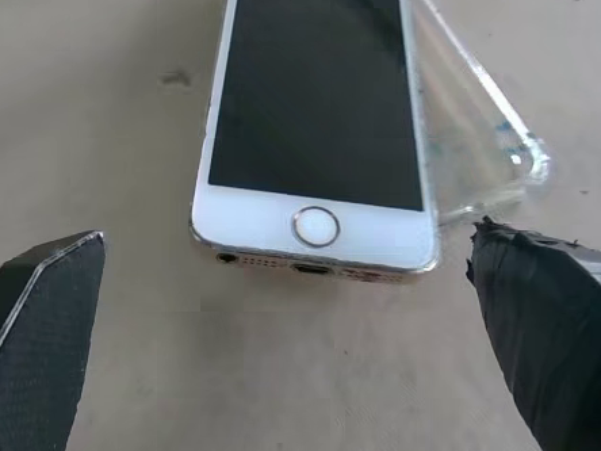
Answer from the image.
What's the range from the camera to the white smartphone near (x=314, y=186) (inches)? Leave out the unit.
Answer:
4.8
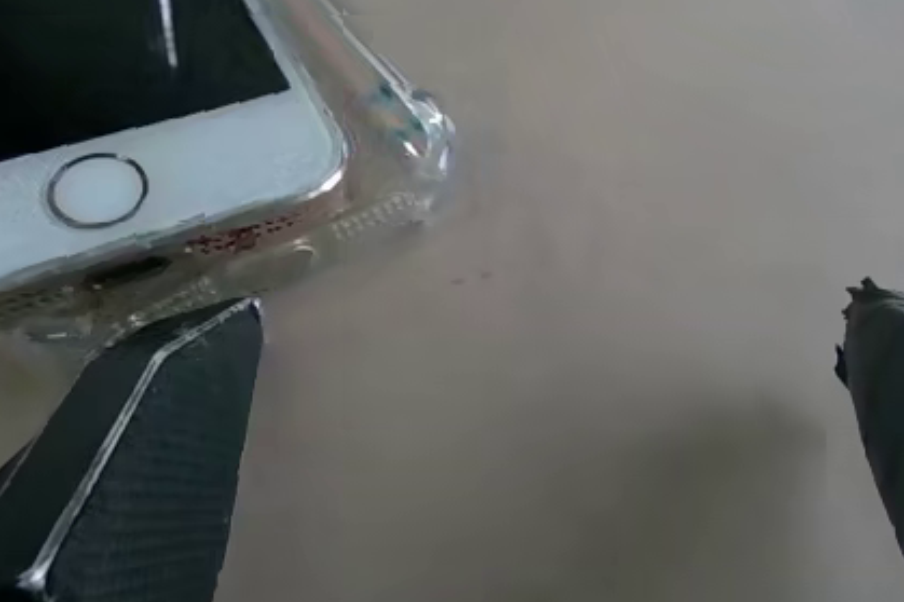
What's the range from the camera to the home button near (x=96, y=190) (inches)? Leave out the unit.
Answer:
4.0
